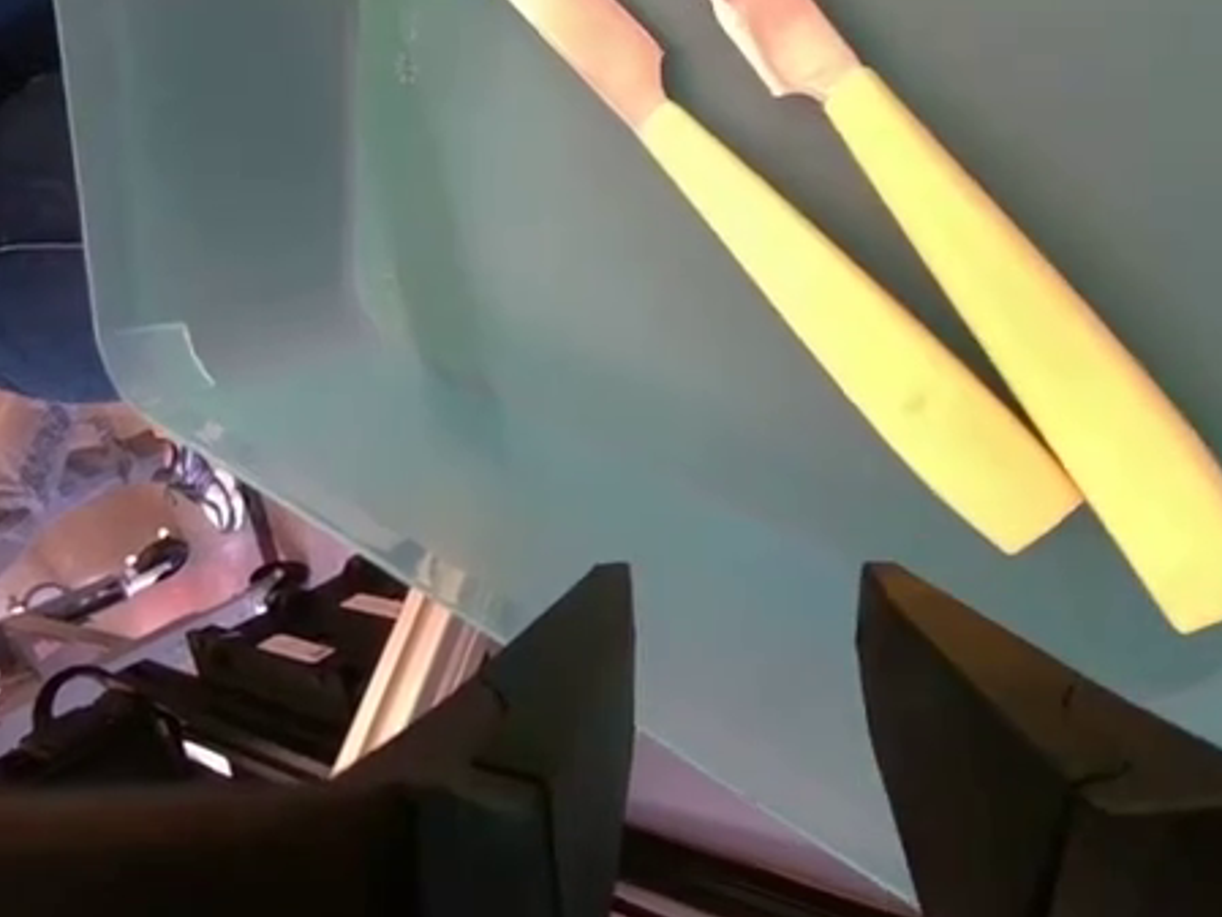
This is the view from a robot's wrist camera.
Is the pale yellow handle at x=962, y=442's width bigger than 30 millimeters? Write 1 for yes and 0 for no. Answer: 0
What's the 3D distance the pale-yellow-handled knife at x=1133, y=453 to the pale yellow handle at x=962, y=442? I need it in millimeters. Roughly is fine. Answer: 29 millimeters or so.
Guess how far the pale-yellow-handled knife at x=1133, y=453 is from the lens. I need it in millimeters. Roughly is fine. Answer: 145 millimeters from the camera.
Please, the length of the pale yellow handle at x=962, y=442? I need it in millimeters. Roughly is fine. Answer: It's about 114 millimeters long.
